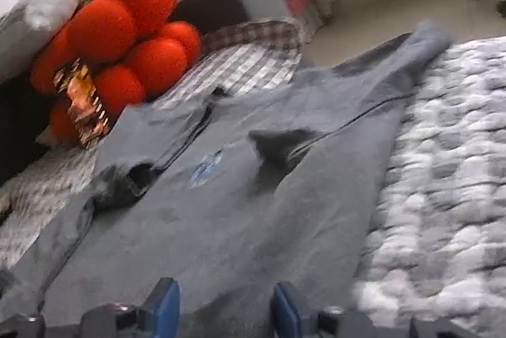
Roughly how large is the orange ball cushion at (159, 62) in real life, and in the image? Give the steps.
Physical size ~ 10.4 cm
Edges: (138, 78), (182, 46)
Apparent size = sqrt((182 - 138)**2 + (78 - 46)**2) = 54 px
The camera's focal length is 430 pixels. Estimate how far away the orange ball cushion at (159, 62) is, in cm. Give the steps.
Depth = focal length * physical size / apparent size = 430 * 10.4 / 54 = 82.8 cm
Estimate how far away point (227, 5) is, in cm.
86.1
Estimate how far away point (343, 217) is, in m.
0.21
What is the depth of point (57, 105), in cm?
84.8
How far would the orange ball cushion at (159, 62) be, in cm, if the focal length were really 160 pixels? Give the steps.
Depth = focal length * physical size / apparent size = 160 * 10.4 / 54 = 30.8 cm
